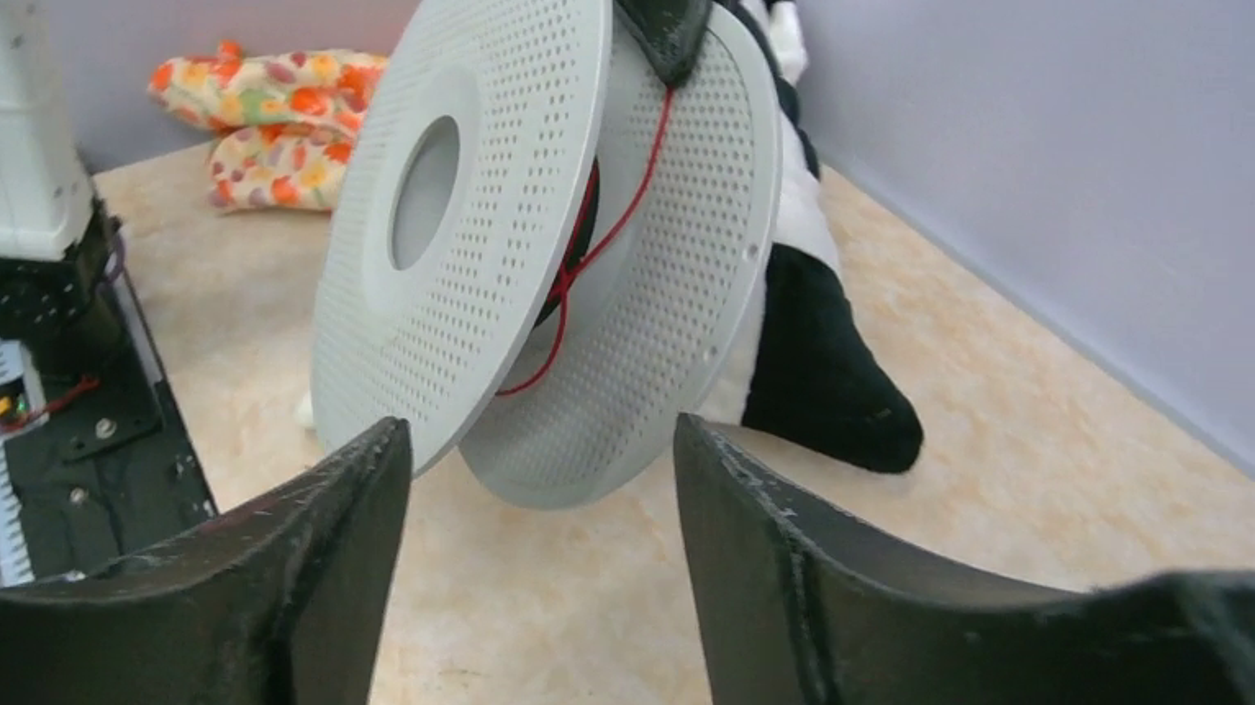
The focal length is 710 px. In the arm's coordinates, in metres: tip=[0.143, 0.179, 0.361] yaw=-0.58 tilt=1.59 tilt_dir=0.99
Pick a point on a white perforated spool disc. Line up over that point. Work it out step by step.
White perforated spool disc: at (441, 263)
Spot straight below the gripper: below the image
Gap right in the image ~ -0.029 m
Gap up in the image ~ 0.070 m
Image right, in the arm's axes = (cos(yaw), sin(yaw)) = (cos(-0.58), sin(-0.58)) = (0.836, -0.548)
Image up, in the arm's axes = (-sin(yaw), cos(yaw)) = (0.548, 0.836)
Move = gap right * image right + gap up * image up = -0.029 * (0.836, -0.548) + 0.070 * (0.548, 0.836) = (0.014, 0.074) m
Target = tip + move = (0.143, 0.179) + (0.014, 0.074) = (0.157, 0.253) m
Distance to move = sqrt(0.014**2 + 0.074**2) = 0.075 m
Lined up already (within 0.02 m)? 0.075 >= 0.02, so no
